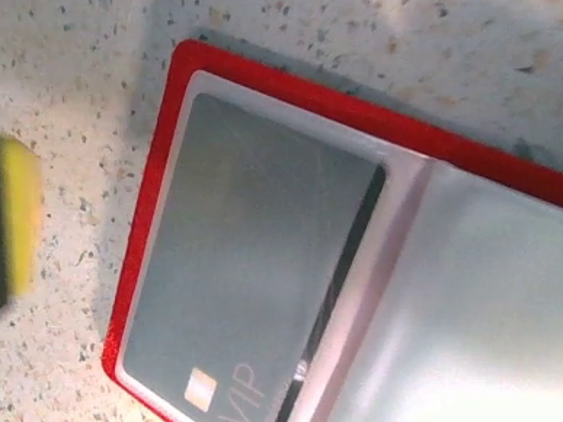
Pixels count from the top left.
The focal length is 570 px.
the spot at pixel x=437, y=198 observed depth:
12.1 cm
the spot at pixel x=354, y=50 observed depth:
13.4 cm
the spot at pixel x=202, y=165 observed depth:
14.5 cm
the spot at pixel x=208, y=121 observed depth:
14.4 cm
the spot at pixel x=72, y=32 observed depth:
17.6 cm
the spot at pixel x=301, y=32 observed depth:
14.0 cm
